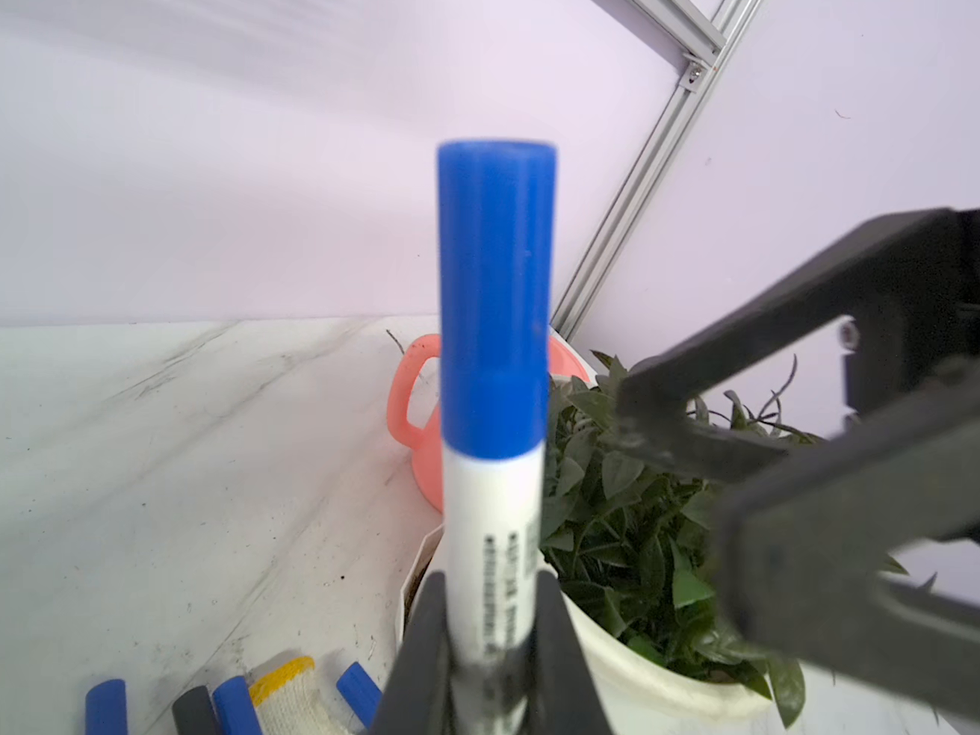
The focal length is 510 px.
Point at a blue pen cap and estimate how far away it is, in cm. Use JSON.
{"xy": [494, 175], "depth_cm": 4.9}
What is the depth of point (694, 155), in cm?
62.8
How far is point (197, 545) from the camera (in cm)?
27.7
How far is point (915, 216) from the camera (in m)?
0.11
